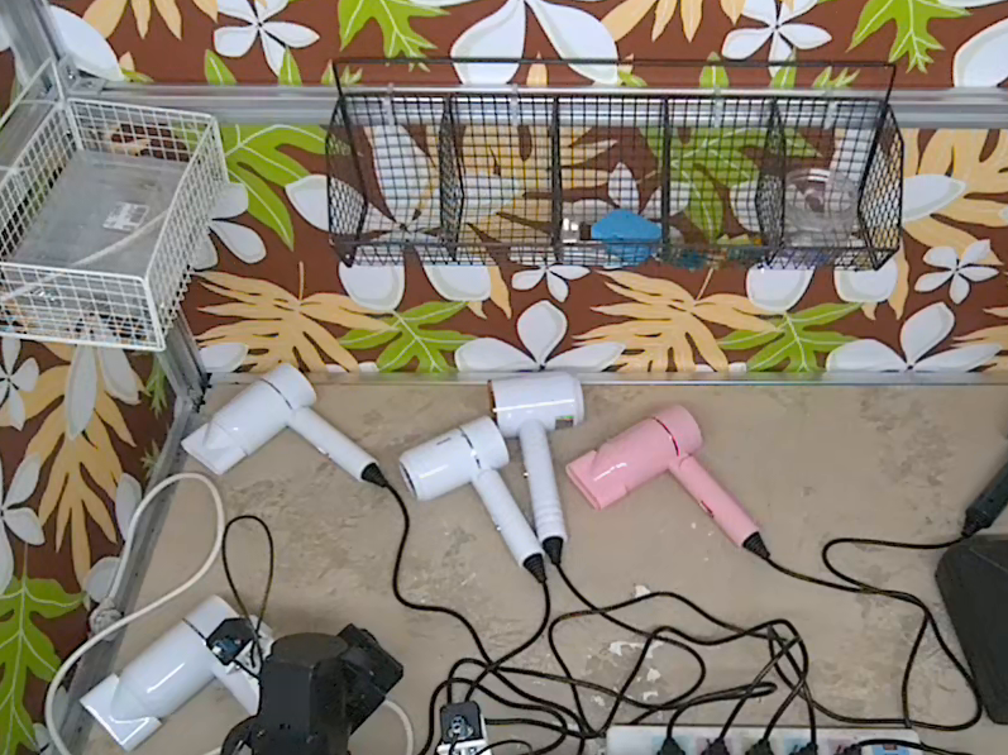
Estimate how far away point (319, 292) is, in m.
1.182
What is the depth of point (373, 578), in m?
1.045
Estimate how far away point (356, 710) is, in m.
0.811
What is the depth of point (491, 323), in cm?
120.3
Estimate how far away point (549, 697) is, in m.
0.947
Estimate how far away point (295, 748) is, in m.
0.679
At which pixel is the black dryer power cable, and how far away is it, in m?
(961, 536), 1.072 m
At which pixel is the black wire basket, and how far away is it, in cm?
(705, 166), 99.9 cm
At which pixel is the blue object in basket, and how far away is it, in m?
(631, 238), 0.957 m
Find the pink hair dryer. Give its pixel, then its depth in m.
(663, 443), 1.093 m
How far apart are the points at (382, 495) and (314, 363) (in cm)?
26.6
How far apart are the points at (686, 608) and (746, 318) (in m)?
0.406
